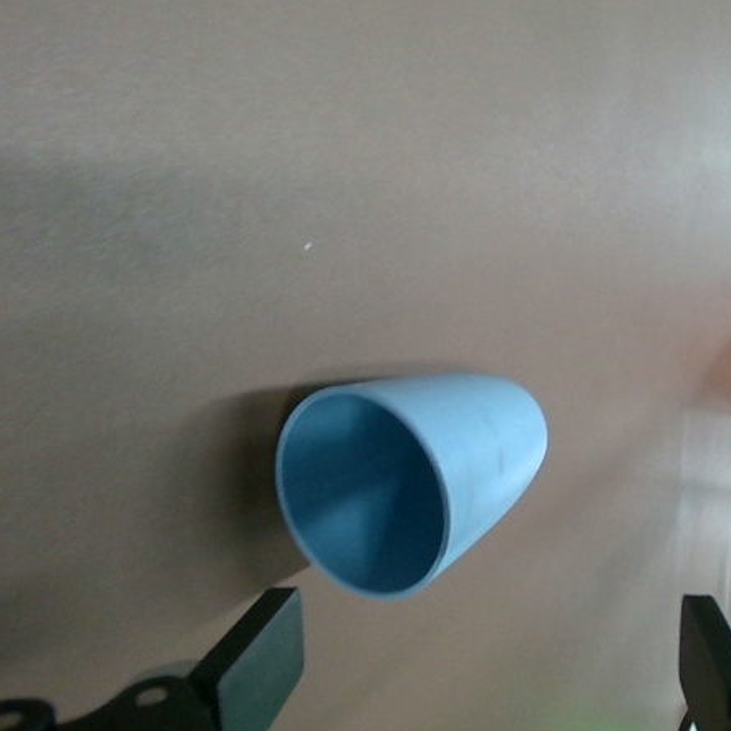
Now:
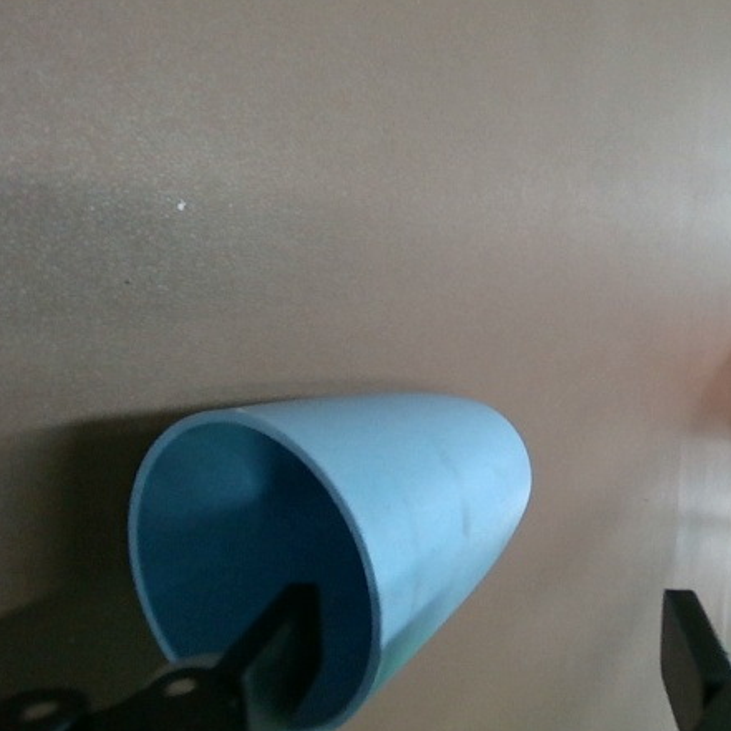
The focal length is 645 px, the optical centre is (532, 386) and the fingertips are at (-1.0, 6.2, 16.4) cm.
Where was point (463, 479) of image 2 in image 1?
[500, 435]
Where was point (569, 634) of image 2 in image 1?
[578, 575]
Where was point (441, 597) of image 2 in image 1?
[481, 515]
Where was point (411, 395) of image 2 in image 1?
[461, 374]
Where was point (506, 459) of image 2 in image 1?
[529, 423]
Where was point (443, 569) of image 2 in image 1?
[483, 496]
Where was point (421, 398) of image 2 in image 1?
[468, 377]
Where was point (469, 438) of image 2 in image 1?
[502, 408]
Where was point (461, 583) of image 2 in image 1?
[494, 508]
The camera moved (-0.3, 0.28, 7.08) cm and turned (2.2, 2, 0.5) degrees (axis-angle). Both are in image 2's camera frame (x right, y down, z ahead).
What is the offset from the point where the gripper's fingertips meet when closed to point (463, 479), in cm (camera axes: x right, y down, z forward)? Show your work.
Same point in image 1: (500, 435)
Lens distortion: small, but the point shifts too little to triangulate reliably
Depth by eye ≈ 17.6 cm
Right of the camera = (x − centre x) × depth / focal length = (463 − 532) × 17.6 / 645 = -1.9 cm
Down from the camera = (y − centre y) × depth / focal length = (479 − 386) × 17.6 / 645 = 2.5 cm
From the fingertips = (right, down, depth) − fingertips = (-1.9, 2.5, 17.6) − (-1.0, 6.2, 16.4) = (-0.9, -3.7, 1.2) cm
Between the fingers? no
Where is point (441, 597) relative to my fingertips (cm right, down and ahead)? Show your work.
Same point in image 1: (481, 515)
Lens distortion: small
Corrected for the turn = (481, 515) rotated by (-2.2, -2, -0.5) degrees = (459, 542)
Parallax in y = 542 − 597 = -55 px
Pixels from centre = 542 − 386 = 156 px
Depth = (focal length × move down − pixels from centre × move ahead) / parallax = (645 × 0.28 − 156 × 7.08) / (-55) = (180.6 − 1104.48) / (-55) = -923.88 / (-55) = 16.8 cm
Right of the camera = (x − centre x) × depth / focal length = (441 − 532) × 16.8 / 645 = -2.4 cm
Down from the camera = (y − centre y) × depth / focal length = (597 − 386) × 16.8 / 645 = 5.5 cm
From the fingertips = (right, down, depth) − fingertips = (-2.4, 5.5, 16.8) − (-1.0, 6.2, 16.4) = (-1.4, -0.7, 0.4) cm
Between the fingers? yes
